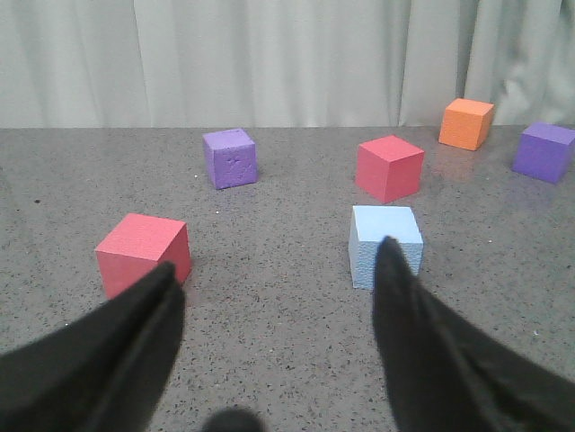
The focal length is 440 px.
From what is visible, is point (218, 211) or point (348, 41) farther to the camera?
point (348, 41)

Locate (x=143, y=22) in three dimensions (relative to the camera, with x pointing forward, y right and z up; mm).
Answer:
(700, -228, 274)

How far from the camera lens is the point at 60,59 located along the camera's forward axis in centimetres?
72.9

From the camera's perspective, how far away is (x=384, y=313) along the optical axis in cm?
10.5

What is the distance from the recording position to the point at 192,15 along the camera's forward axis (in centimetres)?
69.8

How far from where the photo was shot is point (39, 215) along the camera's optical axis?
0.547 meters

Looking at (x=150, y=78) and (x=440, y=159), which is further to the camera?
(x=150, y=78)

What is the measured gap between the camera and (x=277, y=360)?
36.3 cm

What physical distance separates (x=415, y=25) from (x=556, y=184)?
0.315m

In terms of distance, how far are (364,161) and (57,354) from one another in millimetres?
535

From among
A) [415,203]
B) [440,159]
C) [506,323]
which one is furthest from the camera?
[440,159]

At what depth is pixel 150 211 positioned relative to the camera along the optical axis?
0.555 m

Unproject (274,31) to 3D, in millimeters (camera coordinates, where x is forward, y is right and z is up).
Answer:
(714, -22, 264)

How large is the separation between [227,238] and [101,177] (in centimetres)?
24.1

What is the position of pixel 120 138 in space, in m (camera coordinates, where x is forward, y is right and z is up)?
(0.750, -0.283, 0.098)

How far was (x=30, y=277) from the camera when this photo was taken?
17.65 inches

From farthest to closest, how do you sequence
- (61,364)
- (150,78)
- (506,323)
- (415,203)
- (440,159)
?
(150,78) > (440,159) > (415,203) > (506,323) > (61,364)

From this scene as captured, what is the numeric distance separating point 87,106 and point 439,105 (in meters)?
0.614

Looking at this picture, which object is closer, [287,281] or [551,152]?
[287,281]

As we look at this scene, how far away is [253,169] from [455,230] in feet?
0.889

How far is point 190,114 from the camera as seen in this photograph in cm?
78.0

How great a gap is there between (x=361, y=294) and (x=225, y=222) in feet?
0.625

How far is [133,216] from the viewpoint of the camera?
43.3 cm
